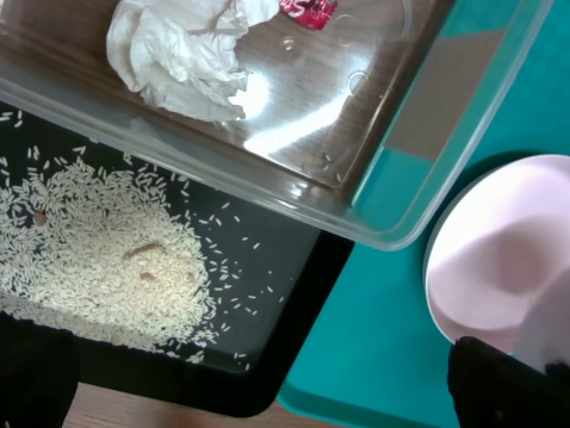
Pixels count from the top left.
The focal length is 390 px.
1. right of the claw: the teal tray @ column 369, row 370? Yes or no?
Yes
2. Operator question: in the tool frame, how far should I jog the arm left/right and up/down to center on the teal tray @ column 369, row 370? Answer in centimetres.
Right by 9.7 cm, down by 22.0 cm
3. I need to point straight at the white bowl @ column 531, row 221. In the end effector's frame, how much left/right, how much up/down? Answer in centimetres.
Right by 23.7 cm, down by 8.4 cm
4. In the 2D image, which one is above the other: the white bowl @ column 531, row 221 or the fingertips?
The white bowl @ column 531, row 221
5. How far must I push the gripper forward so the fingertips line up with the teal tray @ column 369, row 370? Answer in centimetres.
19.3 cm
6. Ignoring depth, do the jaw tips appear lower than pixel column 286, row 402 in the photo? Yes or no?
No
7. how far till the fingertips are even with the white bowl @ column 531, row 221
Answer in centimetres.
23.5 cm
